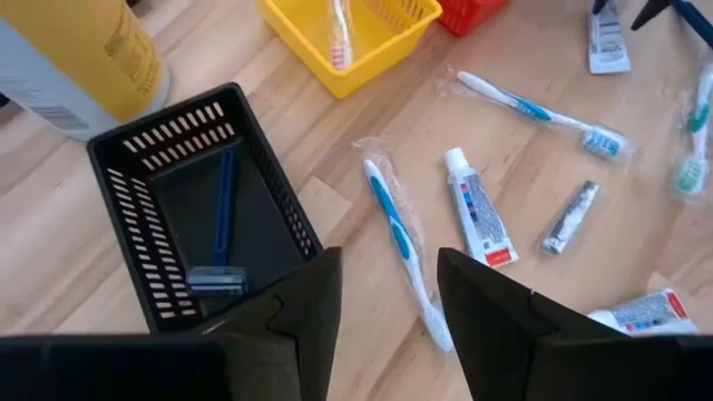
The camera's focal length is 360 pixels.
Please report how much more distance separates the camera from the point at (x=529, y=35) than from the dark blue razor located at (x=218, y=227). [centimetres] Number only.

8.5

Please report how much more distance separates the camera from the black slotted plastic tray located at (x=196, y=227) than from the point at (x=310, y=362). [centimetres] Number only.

21.3

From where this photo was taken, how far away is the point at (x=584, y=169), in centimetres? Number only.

32.0

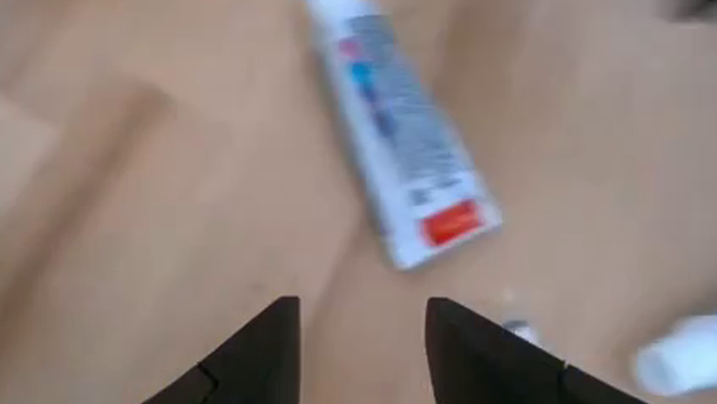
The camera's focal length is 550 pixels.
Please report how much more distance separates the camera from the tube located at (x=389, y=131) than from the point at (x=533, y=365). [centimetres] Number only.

9.4

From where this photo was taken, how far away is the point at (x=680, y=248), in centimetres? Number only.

19.8

